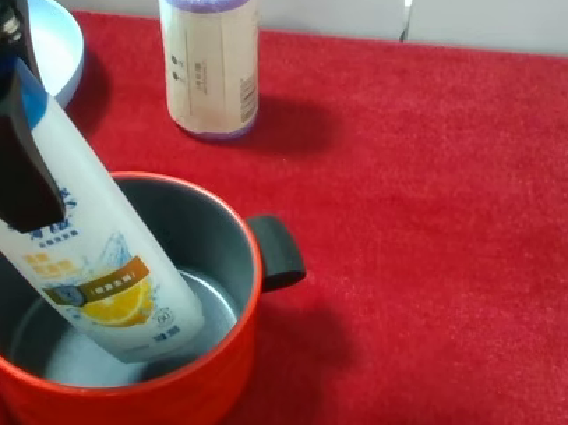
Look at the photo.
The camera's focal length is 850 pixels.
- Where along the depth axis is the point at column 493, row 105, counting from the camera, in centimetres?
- ~59.3cm
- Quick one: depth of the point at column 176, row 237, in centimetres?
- ~44.3cm
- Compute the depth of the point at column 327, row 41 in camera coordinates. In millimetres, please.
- ~643mm
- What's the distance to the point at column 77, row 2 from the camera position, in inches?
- ~26.8in
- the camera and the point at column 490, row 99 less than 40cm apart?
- No
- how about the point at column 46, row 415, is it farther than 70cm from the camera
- No
